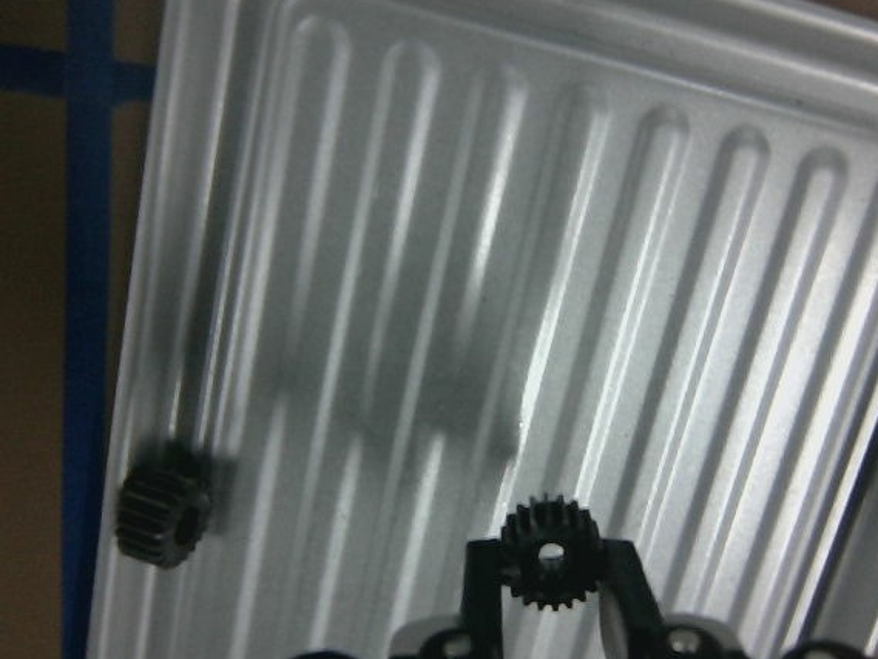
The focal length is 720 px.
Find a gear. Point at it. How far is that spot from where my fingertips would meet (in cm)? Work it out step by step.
Where the fingertips would meet: pixel (549, 585), depth: about 16.0 cm
Gear: pixel (550, 539), depth: about 14.2 cm
Ahead = object depth - fingertip depth = 14.2 - 16.0 = -1.8 cm
Right of the fingertips: about -0.1 cm
Down from the fingertips: about -1.6 cm
Distance = sqrt(ahead^2 + right^2 + down^2) = sqrt((-1.8)^2 + (-0.1)^2 + (-1.6)^2) = 2.4 cm
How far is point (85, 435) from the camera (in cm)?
17.9
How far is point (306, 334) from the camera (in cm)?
17.4
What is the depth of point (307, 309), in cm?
17.3
